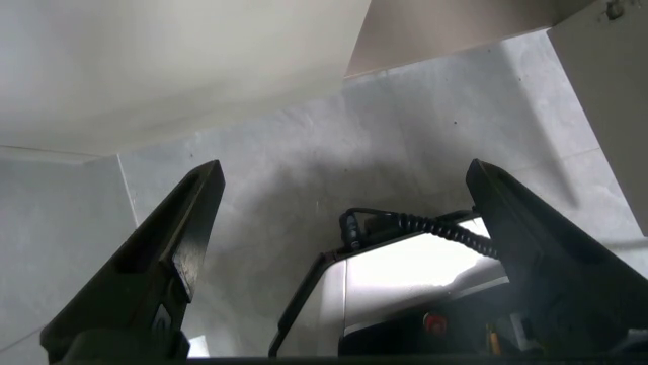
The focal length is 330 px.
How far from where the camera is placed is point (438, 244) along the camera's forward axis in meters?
0.422

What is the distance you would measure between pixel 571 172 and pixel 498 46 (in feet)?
1.010

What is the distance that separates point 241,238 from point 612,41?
0.679 m

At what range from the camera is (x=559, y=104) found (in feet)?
2.254

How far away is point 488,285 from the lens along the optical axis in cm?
43.8

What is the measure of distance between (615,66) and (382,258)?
462mm

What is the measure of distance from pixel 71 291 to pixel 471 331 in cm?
53.9

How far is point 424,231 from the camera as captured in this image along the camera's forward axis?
0.422 metres

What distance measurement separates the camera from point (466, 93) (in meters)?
0.670

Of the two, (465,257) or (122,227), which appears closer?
(465,257)

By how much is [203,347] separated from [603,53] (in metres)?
0.854

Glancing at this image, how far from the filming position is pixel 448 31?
556mm

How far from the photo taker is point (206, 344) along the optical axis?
2.115ft

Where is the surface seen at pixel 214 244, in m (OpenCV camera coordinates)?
(-0.210, 0.109, 0.635)

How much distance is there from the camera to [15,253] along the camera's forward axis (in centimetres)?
38.6

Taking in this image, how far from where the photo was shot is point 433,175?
2.199 ft

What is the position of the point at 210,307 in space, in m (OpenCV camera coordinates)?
(-0.220, 0.231, 0.641)

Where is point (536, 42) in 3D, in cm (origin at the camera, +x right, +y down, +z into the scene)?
(43.7, -30.0, 67.9)

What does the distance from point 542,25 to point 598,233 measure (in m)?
0.463

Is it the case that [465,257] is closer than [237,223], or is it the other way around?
[465,257]

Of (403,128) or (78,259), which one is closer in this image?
(78,259)
